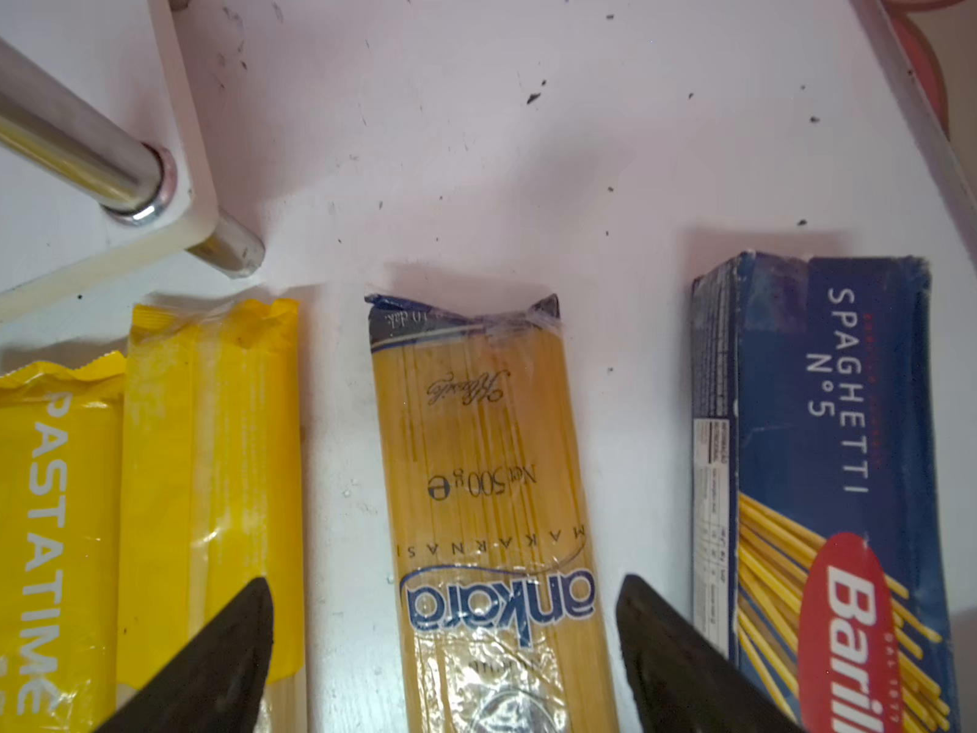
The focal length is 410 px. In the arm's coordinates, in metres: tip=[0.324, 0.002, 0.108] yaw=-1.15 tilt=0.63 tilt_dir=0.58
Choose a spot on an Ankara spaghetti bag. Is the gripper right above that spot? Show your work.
Ankara spaghetti bag: at (485, 456)
Where the gripper would land: (454, 524)
Gap right in the image: about 0.014 m
Gap up in the image: about 0.026 m
Image right, in the arm's axes = (cos(yaw), sin(yaw)) = (cos(-1.15), sin(-1.15)) = (0.408, -0.913)
Image up, in the arm's axes = (-sin(yaw), cos(yaw)) = (0.913, 0.408)
Move = gap right * image right + gap up * image up = 0.014 * (0.408, -0.913) + 0.026 * (0.913, 0.408) = (0.029, -0.002) m
Goal = tip + move = (0.324, 0.002) + (0.029, -0.002) = (0.353, 0.000) m
Distance to move = sqrt(0.029^2 + (-0.002)^2) = 0.029 m
Lined up (within 0.02 m)? 0.029 >= 0.02, so no
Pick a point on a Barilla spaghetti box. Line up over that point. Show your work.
Barilla spaghetti box: at (840, 412)
Where the gripper would land: (454, 524)
Gap right in the image: about 0.138 m
Gap up in the image: about 0.041 m
Image right, in the arm's axes = (cos(yaw), sin(yaw)) = (cos(-1.15), sin(-1.15)) = (0.408, -0.913)
Image up, in the arm's axes = (-sin(yaw), cos(yaw)) = (0.913, 0.408)
Move = gap right * image right + gap up * image up = 0.138 * (0.408, -0.913) + 0.041 * (0.913, 0.408) = (0.094, -0.109) m
Goal = tip + move = (0.324, 0.002) + (0.094, -0.109) = (0.418, -0.107) m
Distance to move = sqrt(0.094^2 + (-0.109)^2) = 0.144 m
Lined up before moving (within 0.02 m)? 0.144 >= 0.02, so no
